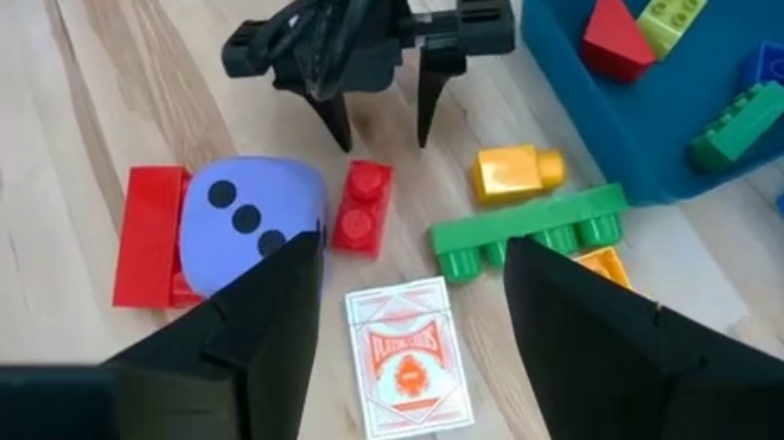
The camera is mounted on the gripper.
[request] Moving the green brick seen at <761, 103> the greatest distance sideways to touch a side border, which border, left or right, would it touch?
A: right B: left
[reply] B
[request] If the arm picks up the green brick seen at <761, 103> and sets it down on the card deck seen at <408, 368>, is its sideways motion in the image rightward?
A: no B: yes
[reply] A
